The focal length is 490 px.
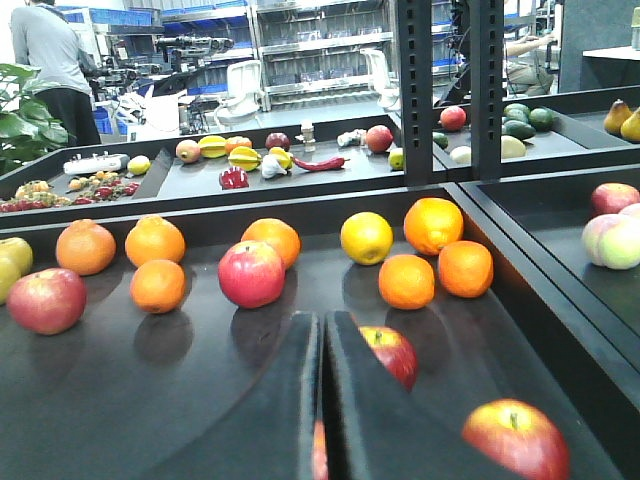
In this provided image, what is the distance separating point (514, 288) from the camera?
0.612 metres

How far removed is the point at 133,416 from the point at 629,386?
0.474 meters

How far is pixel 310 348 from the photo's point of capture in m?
0.096

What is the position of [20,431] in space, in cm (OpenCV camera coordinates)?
(-31.6, 21.9, 53.2)

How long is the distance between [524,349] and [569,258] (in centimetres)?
25.7

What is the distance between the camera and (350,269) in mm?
806

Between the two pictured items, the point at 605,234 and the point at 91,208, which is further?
the point at 91,208

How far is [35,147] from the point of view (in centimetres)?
238.7

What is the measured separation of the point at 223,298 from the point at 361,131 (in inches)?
39.33

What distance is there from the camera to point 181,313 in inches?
28.66

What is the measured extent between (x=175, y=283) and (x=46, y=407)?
222 mm

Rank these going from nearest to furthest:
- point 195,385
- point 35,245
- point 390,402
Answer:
point 390,402 → point 195,385 → point 35,245

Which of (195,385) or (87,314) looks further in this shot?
(87,314)

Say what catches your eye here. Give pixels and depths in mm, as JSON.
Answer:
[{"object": "black fruit tray", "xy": [151, 401], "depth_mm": 555}]

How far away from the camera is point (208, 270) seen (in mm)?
862

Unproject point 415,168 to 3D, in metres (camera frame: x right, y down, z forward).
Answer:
(0.187, -0.110, 0.946)

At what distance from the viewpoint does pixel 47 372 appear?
0.625 meters

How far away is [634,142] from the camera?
4.199 feet
